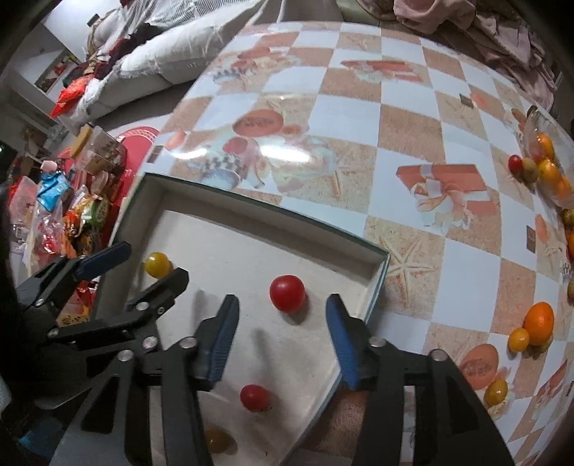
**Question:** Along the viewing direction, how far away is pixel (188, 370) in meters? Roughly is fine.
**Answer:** Around 0.06 metres.

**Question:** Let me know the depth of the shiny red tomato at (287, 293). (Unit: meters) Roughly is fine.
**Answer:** 0.13 metres or so.

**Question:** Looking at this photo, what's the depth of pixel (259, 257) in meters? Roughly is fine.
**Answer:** Roughly 0.16 metres.

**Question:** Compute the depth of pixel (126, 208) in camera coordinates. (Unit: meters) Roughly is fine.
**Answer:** 0.16 metres, roughly.

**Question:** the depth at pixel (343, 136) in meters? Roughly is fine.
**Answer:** It's 0.17 metres away.

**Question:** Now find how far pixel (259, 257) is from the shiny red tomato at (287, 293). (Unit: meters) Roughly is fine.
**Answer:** It's about 0.04 metres.

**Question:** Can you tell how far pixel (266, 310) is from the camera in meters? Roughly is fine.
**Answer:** 0.15 metres, roughly.

